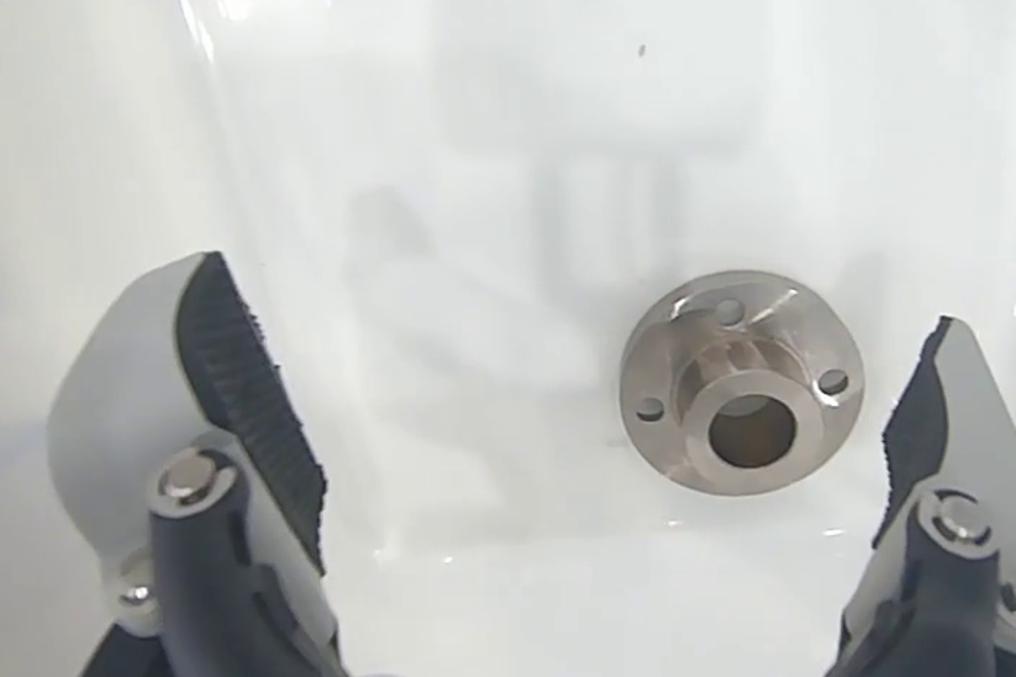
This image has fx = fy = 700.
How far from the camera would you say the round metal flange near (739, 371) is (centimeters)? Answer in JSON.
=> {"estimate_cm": 14.2}
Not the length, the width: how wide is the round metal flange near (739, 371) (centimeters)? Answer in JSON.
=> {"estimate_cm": 5.4}
